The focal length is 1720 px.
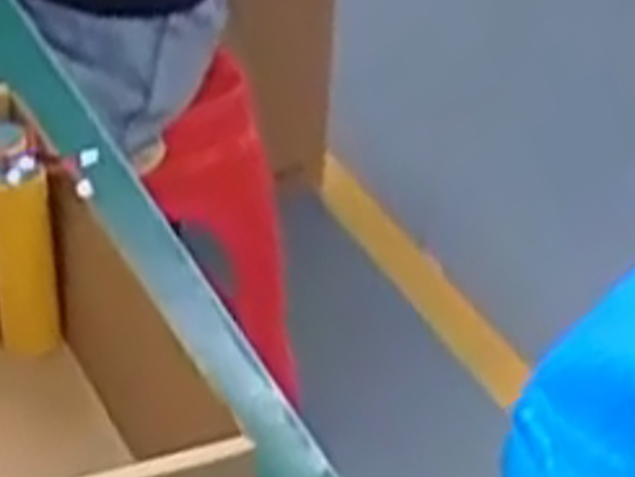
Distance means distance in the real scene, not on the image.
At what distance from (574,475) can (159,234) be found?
0.220 m

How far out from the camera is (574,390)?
1.372 feet

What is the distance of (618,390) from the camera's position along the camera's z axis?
0.411m

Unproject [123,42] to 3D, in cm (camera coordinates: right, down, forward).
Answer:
(-14.5, -14.6, 127.7)

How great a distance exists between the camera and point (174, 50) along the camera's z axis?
1302 mm

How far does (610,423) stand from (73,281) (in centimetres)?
24.6

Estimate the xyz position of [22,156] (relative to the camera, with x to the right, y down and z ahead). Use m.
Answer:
(-0.097, -0.027, 0.561)

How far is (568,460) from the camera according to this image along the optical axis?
1.343 feet

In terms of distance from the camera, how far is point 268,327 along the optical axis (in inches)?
61.70

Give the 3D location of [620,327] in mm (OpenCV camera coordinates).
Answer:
(72, 21, 423)

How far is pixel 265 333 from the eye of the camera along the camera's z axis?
156.8cm

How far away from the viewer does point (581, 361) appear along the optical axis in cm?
42.3

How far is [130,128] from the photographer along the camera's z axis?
1.321 meters

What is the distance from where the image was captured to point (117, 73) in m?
1.280
